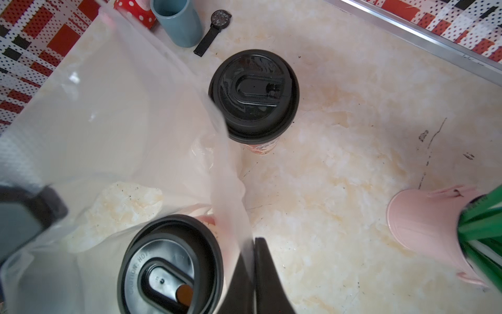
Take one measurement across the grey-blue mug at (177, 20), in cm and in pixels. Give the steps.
Physical size ≈ 7.0 cm
Edges: (162, 27), (196, 12)
Apparent size = √((196 − 162)² + (27 − 12)²) = 37 px
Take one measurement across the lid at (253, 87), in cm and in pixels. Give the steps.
Physical size ≈ 8.3 cm
Edges: (236, 53), (277, 136)
Apparent size = √((277 − 236)² + (136 − 53)²) = 93 px
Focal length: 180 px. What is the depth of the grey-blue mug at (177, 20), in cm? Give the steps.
Distance from the camera = focal length × physical size / apparent size = 180 × 7.0 / 37 = 34.1 cm
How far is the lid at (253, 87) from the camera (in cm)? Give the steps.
Distance from the camera = focal length × physical size / apparent size = 180 × 8.3 / 93 = 16.1 cm
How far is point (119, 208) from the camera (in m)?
0.341
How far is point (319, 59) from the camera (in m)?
0.355
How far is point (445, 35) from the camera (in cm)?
35.6
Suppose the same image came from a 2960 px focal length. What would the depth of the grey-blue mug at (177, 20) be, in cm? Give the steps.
Distance from the camera = focal length × physical size / apparent size = 2960 × 7.0 / 37 = 560.0 cm
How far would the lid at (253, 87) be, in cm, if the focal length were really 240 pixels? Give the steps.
Distance from the camera = focal length × physical size / apparent size = 240 × 8.3 / 93 = 21.4 cm
